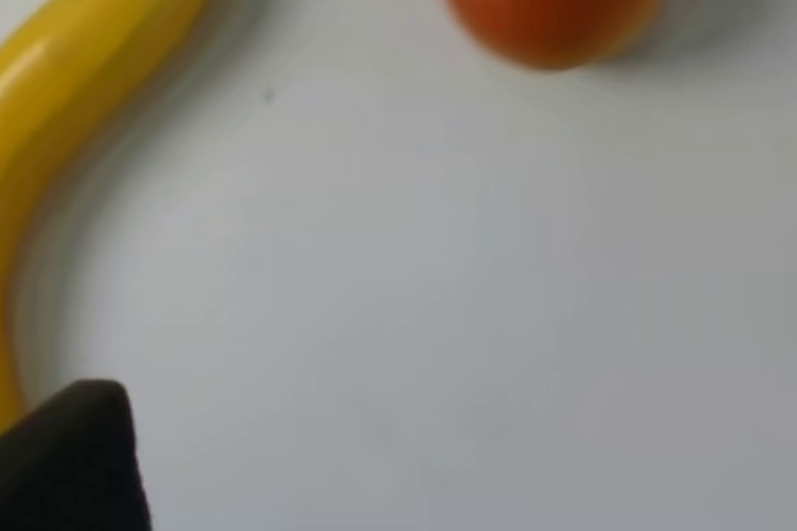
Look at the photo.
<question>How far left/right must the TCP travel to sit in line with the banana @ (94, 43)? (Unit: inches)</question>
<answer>Left 5.3 inches</answer>
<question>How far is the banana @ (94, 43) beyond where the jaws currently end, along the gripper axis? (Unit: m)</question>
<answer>0.223 metres</answer>
